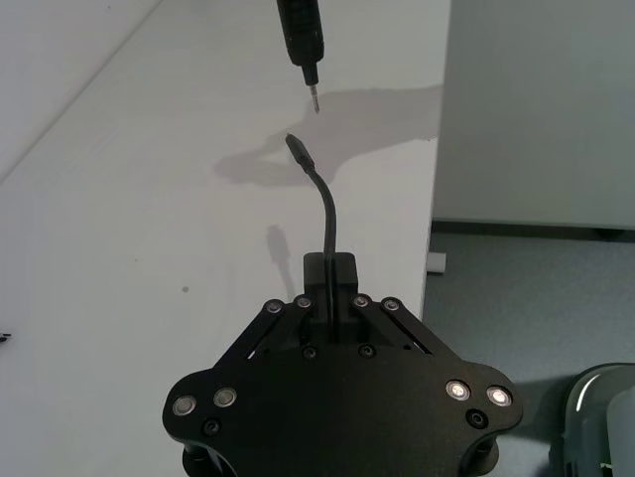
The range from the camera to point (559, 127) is 32 in.
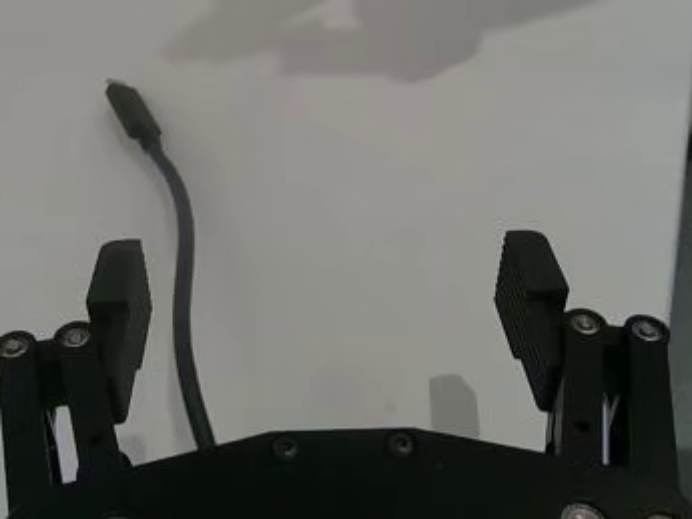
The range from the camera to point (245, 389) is 9 in.
